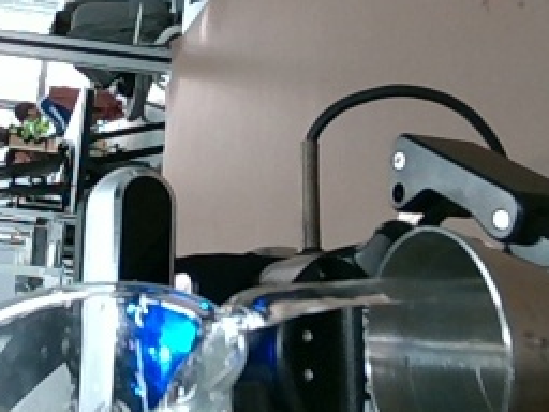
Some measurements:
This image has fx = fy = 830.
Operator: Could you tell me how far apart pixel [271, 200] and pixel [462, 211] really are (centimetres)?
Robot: I get 59.3 centimetres.
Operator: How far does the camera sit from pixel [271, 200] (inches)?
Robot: I'd estimate 32.7 inches.
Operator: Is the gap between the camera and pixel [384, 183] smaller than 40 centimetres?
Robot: no
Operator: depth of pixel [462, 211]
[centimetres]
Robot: 24.0 centimetres, roughly.
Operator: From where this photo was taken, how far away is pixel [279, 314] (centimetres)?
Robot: Roughly 20.7 centimetres.
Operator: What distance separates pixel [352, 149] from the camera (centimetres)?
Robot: Approximately 64.1 centimetres.
